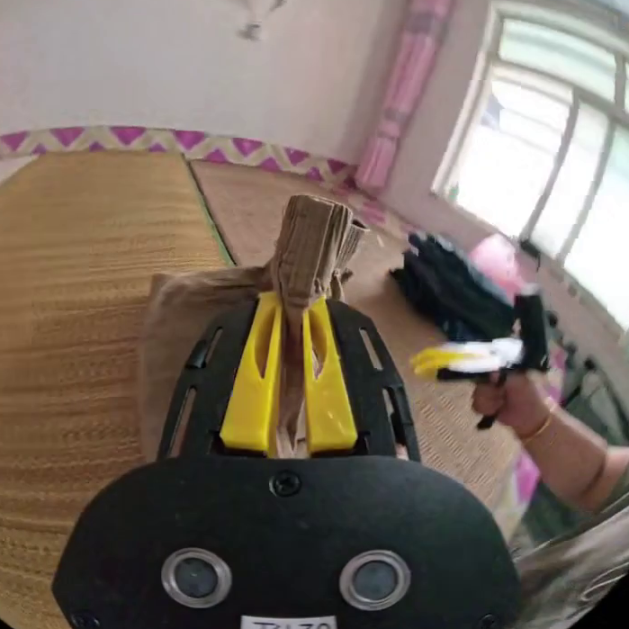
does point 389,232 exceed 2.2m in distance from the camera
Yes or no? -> no
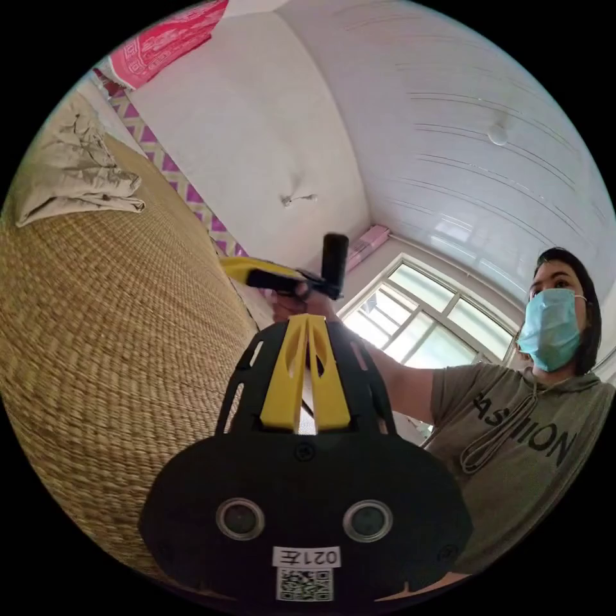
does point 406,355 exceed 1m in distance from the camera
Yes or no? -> yes
